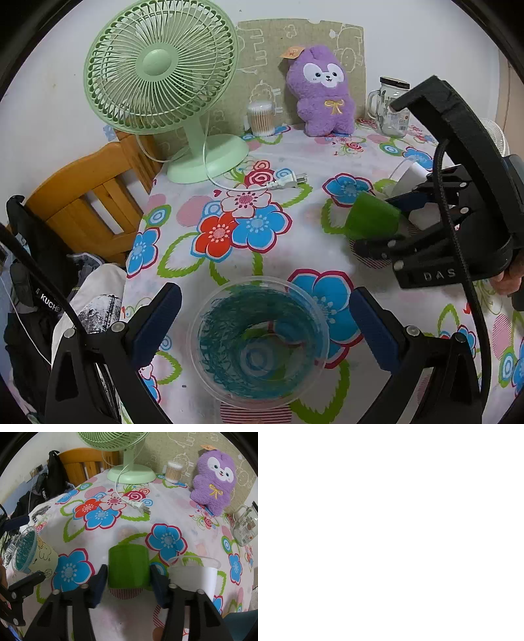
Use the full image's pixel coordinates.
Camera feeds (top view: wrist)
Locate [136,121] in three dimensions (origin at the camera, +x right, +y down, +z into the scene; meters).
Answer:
(-0.172, -0.143, 0.202)

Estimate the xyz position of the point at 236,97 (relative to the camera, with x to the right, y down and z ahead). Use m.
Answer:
(-0.063, -0.297, 0.383)

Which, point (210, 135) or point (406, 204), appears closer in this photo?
point (406, 204)

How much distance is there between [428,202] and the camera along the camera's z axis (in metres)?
0.15

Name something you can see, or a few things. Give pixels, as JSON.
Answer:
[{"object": "teal-scribbled clear cup", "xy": [259, 340]}]

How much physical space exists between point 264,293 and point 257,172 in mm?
243

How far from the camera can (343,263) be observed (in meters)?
0.19

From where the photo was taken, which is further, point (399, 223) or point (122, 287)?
point (122, 287)

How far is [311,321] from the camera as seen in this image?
97 millimetres

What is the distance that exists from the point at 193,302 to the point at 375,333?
167 millimetres

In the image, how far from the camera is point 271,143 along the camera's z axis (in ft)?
1.28

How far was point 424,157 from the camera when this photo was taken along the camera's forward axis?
30.1 cm

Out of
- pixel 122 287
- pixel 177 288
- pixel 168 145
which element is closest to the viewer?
pixel 177 288

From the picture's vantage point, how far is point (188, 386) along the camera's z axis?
0.416 ft

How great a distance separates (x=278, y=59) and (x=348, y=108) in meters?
0.19

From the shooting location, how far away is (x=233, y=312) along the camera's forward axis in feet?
0.42

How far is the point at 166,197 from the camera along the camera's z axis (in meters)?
0.32

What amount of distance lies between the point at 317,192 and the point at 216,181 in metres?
0.16
